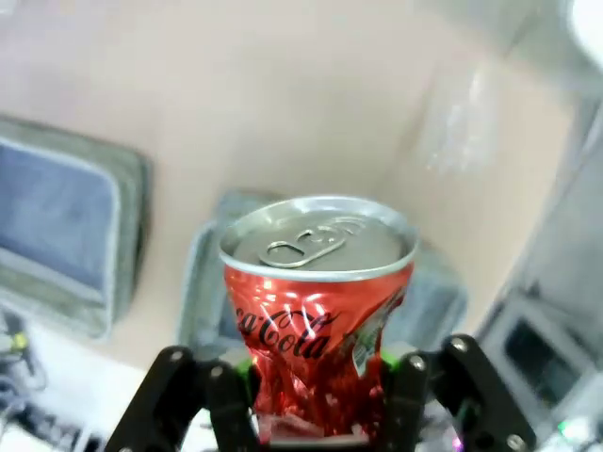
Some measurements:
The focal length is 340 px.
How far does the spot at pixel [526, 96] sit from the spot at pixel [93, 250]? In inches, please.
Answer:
22.2
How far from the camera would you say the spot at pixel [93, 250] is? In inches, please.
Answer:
14.8
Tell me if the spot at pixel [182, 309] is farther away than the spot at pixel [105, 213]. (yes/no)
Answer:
No
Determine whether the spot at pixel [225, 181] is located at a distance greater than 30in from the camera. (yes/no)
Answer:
No
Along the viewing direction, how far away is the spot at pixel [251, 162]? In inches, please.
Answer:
13.9
